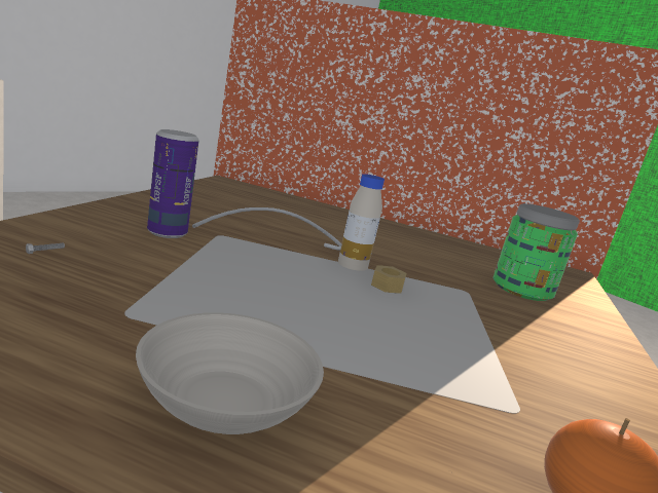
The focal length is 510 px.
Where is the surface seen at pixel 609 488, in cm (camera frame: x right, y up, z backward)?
(15.6, -13.6, -29.3)

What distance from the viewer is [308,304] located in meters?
0.544

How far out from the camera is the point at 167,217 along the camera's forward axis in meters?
0.637

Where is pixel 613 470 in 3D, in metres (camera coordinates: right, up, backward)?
(0.160, -0.127, -0.295)

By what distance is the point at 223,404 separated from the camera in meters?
0.347

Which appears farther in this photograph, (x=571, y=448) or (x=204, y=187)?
(x=204, y=187)

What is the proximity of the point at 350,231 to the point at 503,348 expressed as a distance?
0.782 feet

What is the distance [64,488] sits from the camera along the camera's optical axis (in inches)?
10.30

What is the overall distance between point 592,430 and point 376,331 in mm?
231

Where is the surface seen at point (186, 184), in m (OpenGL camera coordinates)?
(-0.182, 0.079, -0.636)

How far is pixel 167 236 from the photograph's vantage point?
64.7cm

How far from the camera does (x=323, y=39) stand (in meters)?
0.967

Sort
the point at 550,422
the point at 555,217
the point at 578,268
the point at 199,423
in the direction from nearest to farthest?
the point at 199,423 < the point at 550,422 < the point at 555,217 < the point at 578,268

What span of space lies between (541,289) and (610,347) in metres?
0.120

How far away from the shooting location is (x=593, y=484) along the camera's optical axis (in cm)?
29.6

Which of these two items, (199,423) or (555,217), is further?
(555,217)

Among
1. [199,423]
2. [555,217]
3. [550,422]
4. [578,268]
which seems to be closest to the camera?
[199,423]

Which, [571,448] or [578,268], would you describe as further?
[578,268]

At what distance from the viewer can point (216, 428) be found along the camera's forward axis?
0.297 metres

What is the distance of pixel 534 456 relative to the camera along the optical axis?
375 millimetres

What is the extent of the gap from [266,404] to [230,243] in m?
0.353

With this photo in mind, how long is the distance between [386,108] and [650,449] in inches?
29.99

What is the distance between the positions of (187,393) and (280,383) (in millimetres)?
67
